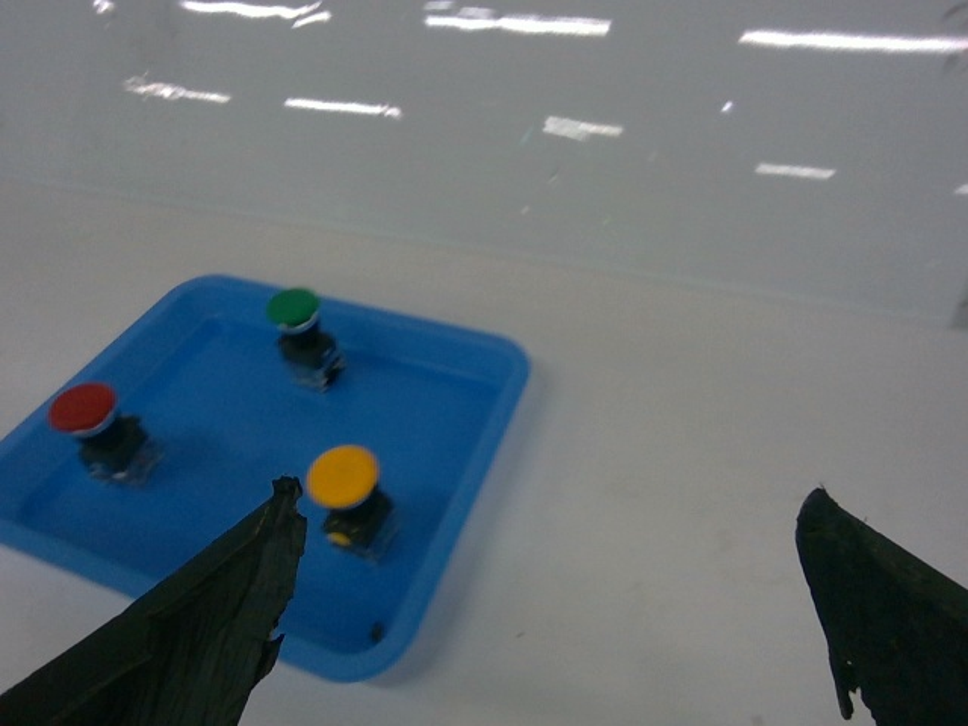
For a vector drawn from the red button at 85,404 to the green-capped button at 294,306 in image coordinates, does its horizontal component point left or right?
=> right
Counting pixel columns from the left edge, does the green-capped button at 294,306 come before the middle column?
=> yes
If an object at the centre and the red button at 85,404 were listed from right to left, would the red button at 85,404 be listed before or after the centre object?
=> after
In a coordinate system for this image where y increases upward, would the green-capped button at 294,306 get a higher y value than the yellow button at 344,475?
=> yes
If only the yellow button at 344,475 can be moved, which way, right or left, should it go in the camera image to line up with the gripper?
=> right
